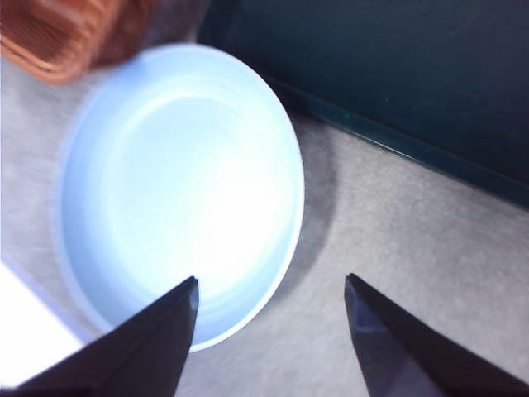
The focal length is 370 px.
[INFO] forward distance from the gripper tips along the tool axis to the plate at <180, 181>: 15.3 centimetres.
[INFO] hand lateral shift for the plate at <180, 181>: 6.6 centimetres to the left.
